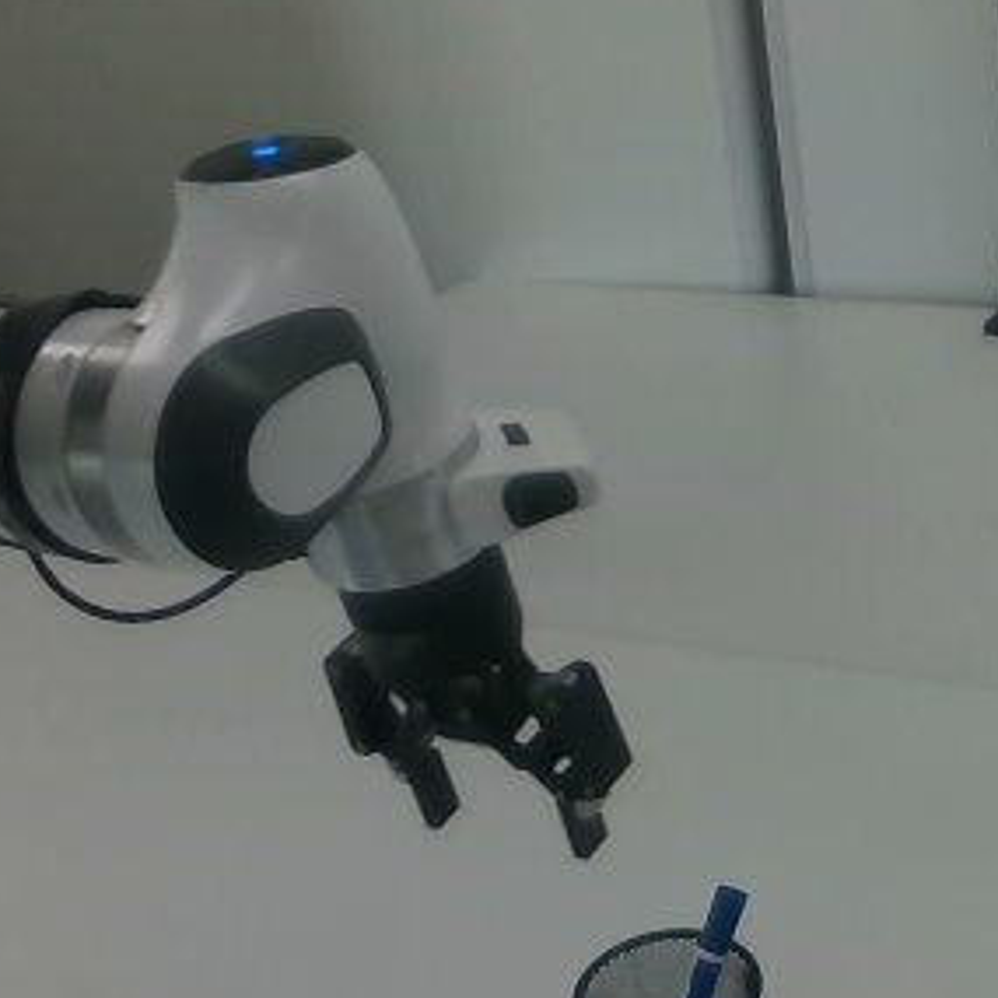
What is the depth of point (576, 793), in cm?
97.2
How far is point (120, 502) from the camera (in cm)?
77.9
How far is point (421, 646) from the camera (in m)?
0.919
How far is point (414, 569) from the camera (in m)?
0.891
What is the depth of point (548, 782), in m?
0.972
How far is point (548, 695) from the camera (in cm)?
93.1
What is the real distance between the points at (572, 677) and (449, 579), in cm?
7.0
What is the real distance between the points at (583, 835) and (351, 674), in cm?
13.2
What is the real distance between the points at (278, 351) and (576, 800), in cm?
27.5
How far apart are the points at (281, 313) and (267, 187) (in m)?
0.048
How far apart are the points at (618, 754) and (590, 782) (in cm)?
2.0
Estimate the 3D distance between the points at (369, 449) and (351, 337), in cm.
4.3
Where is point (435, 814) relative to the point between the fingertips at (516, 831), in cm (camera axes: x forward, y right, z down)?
1.3, -4.1, -0.8
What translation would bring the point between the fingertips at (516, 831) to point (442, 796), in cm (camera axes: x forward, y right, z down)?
1.5, -3.8, -1.7
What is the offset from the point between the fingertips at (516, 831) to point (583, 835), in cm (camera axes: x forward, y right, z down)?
-3.6, 3.5, 0.0
